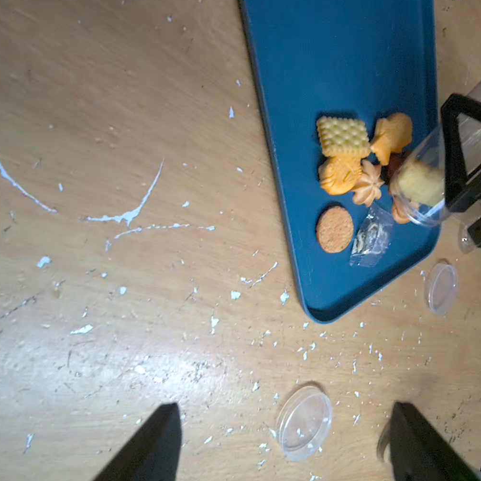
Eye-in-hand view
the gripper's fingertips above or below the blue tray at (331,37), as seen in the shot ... below
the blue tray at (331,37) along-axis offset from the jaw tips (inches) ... 10
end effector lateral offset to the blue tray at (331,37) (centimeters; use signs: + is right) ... +4
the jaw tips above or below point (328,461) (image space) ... above
